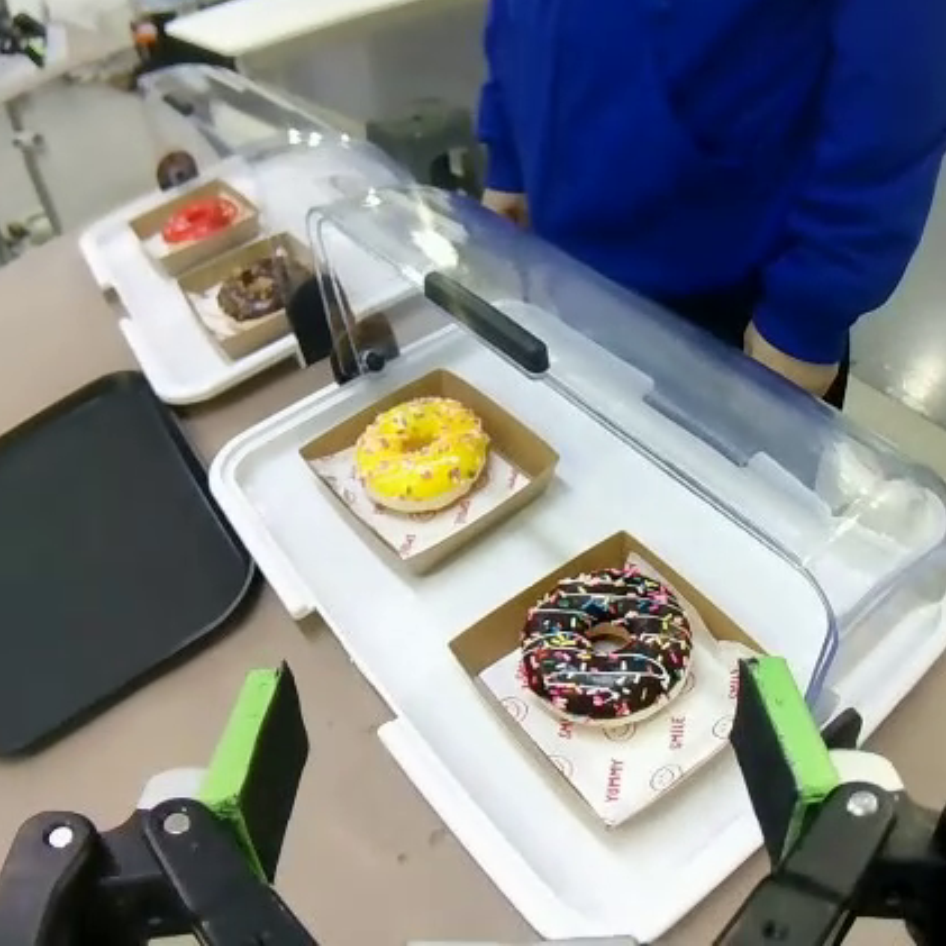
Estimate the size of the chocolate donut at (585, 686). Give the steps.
True span ~ 9.2 cm
Edges: (522, 646), (690, 646)
Apparent span = 690 - 522 = 168 px
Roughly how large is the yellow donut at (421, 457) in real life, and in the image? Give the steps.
True span ~ 9.0 cm
Edges: (365, 484), (482, 426)
Apparent span = sqrt((482 - 365)**2 + (484 - 426)**2) = 131 px
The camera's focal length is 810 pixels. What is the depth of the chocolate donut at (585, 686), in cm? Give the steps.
Distance = focal length * true span / apparent span = 810 * 9.2 / 168 = 44.4 cm
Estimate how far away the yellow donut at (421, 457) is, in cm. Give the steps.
Distance = focal length * true span / apparent span = 810 * 9.0 / 131 = 55.6 cm
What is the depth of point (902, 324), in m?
2.032
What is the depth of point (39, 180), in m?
2.249
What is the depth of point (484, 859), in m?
0.358
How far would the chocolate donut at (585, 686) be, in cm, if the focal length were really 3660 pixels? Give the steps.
Distance = focal length * true span / apparent span = 3660 * 9.2 / 168 = 200.4 cm
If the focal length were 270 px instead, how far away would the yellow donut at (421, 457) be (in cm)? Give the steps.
Distance = focal length * true span / apparent span = 270 * 9.0 / 131 = 18.5 cm
